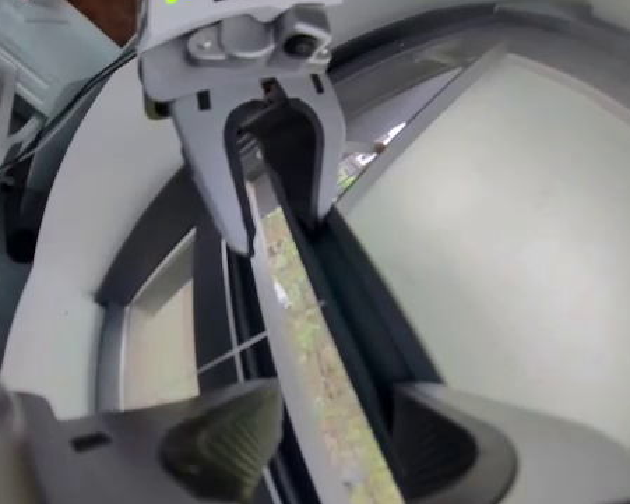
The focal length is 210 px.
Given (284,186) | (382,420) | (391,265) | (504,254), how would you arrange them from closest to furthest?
1. (382,420)
2. (284,186)
3. (504,254)
4. (391,265)

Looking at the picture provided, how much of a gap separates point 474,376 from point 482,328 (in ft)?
0.273

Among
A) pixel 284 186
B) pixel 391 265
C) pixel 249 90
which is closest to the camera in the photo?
pixel 249 90

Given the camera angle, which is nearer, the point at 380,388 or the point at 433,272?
the point at 380,388

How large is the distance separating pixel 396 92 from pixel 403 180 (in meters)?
0.215

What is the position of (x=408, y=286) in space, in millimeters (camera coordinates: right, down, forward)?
(189, 68, 396)

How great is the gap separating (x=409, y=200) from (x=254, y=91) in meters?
0.427

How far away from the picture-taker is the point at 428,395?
0.072 meters

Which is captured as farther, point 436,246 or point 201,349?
point 436,246

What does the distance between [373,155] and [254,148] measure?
289mm

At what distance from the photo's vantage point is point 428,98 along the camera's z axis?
1.460ft

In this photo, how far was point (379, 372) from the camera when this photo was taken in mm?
94

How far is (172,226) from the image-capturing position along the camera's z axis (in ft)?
1.664

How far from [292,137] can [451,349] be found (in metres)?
0.390

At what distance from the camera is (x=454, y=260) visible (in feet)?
1.131

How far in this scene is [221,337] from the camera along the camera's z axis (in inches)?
6.71

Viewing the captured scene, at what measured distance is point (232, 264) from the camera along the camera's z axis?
21.4 centimetres

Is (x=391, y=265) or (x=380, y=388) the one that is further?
(x=391, y=265)

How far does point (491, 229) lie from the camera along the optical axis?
12.17 inches

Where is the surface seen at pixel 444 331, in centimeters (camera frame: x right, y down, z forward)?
(23.2, 13.8, 31.8)

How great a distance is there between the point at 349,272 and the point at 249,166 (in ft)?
1.365

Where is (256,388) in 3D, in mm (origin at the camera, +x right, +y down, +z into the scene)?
(-30, 65, 88)

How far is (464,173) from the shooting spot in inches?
14.50
